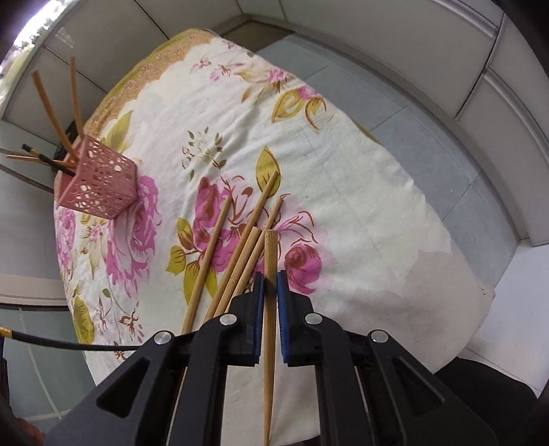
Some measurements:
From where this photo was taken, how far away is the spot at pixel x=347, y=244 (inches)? approx. 6.2 inches
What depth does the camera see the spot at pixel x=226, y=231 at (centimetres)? approx. 19.2 centimetres
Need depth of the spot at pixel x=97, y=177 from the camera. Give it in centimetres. approx. 17.8 centimetres
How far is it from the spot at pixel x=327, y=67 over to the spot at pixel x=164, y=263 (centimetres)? approx. 75.6 centimetres
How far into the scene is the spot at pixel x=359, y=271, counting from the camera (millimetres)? approx. 151 millimetres
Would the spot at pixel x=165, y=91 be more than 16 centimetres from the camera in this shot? yes
